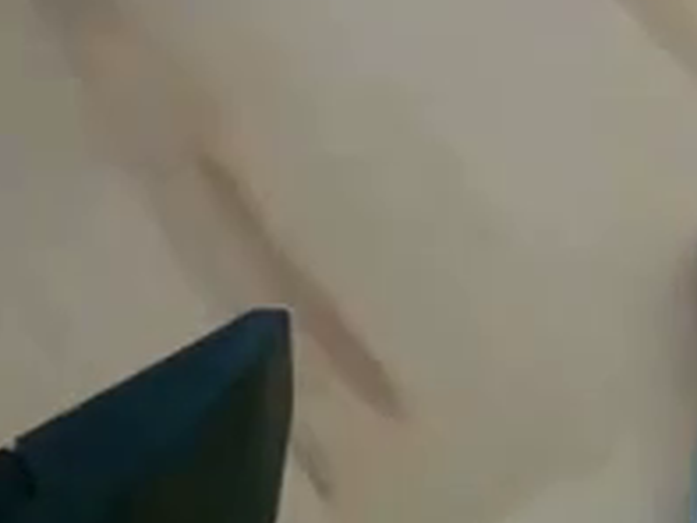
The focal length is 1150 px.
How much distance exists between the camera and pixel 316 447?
7.78 inches

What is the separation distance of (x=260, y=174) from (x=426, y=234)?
3.7cm

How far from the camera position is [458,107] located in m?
0.22

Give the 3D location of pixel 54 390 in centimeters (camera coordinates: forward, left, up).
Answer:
(21.4, 5.1, -2.2)

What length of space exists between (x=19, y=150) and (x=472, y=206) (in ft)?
0.32

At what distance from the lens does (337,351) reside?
0.20 m

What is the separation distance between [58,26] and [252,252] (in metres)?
0.08

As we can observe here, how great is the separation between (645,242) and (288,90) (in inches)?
3.16

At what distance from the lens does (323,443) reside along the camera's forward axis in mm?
198

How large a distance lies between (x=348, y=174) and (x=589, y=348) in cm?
5.9

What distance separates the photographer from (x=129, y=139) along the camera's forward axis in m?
0.24

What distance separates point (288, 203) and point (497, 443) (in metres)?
0.06

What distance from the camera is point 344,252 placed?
0.704ft

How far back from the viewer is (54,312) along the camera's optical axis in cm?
22.2

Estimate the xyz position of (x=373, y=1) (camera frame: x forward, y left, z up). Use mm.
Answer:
(242, -5, 56)

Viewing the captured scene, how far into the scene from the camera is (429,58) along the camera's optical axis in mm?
231

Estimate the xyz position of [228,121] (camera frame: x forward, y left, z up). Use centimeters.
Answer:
(23.6, 2.4, 2.9)

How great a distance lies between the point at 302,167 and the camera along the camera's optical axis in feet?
0.74
